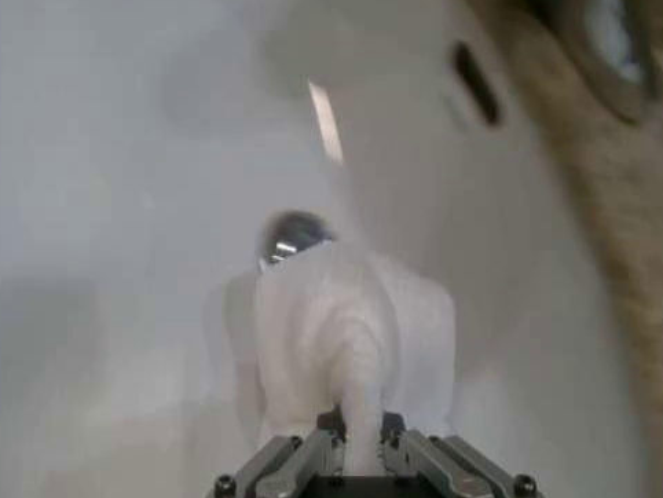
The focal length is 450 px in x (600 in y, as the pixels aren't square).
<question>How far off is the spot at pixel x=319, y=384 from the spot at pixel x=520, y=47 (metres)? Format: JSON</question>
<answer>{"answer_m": 0.179}</answer>
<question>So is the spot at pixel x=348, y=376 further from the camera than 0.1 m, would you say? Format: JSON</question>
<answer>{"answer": true}</answer>
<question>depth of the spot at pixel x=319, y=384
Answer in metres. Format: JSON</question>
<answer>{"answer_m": 0.199}</answer>
